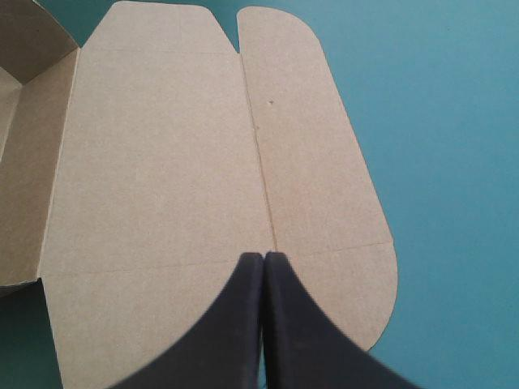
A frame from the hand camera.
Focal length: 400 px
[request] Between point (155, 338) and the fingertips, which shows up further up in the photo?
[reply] The fingertips are further up in the photo.
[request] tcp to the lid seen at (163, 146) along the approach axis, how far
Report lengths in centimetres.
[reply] 27.5 cm.
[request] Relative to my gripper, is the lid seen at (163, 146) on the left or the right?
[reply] Confirmed: left.
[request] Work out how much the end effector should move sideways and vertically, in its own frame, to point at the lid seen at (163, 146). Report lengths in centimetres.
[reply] It's 9.5 cm to the left and 3.9 cm down in the gripper's frame.
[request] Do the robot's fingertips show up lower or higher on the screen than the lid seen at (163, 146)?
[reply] The robot's fingertips are lower in the image.
